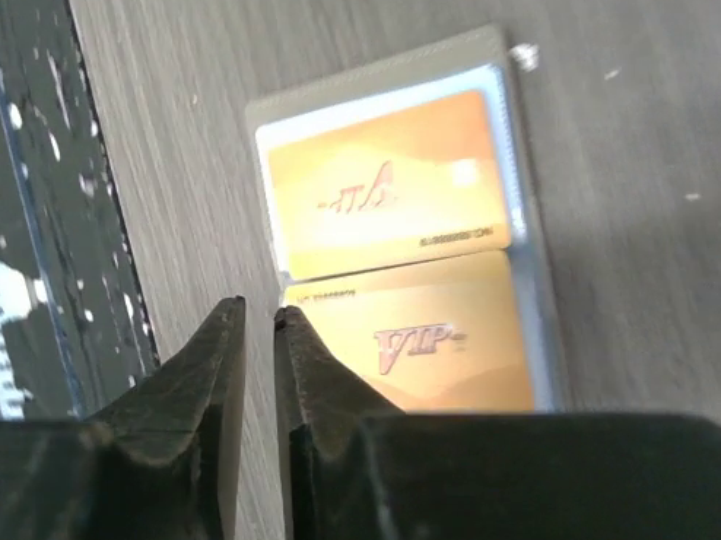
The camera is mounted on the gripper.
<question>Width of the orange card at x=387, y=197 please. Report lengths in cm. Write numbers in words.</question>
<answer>five centimetres</answer>
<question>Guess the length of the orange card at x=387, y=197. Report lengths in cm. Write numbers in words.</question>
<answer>nine centimetres</answer>
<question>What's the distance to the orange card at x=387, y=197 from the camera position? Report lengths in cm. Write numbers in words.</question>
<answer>twenty-three centimetres</answer>
